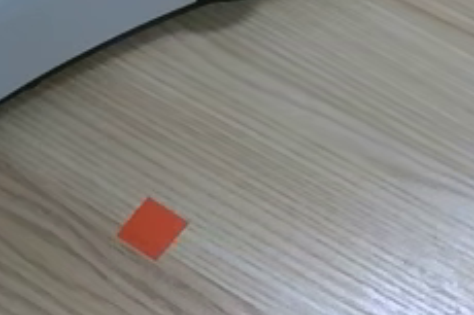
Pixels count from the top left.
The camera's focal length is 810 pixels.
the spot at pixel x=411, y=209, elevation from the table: 0.000 m.
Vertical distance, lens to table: 0.281 m.
